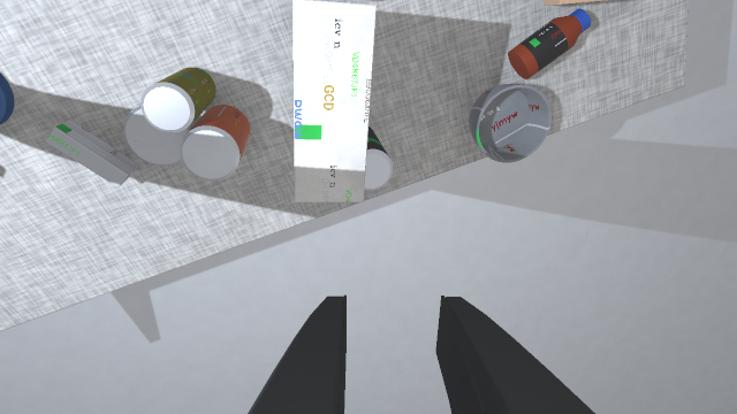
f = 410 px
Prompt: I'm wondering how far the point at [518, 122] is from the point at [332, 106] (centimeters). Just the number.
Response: 40.3

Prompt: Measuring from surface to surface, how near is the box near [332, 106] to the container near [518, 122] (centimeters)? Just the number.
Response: 18.9

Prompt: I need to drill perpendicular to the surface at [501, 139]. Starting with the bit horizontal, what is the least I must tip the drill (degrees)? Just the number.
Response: 88

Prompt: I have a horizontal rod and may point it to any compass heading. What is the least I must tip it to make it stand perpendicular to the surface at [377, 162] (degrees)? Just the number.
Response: 90

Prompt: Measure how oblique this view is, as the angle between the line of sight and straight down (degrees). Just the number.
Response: 27

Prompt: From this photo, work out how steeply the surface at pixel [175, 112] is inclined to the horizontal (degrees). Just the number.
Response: 0

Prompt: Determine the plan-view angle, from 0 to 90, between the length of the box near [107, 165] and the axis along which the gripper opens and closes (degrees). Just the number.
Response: 43

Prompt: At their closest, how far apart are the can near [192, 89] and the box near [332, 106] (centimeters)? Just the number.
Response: 10.5

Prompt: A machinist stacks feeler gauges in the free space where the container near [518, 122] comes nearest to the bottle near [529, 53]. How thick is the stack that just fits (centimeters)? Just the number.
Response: 0.8

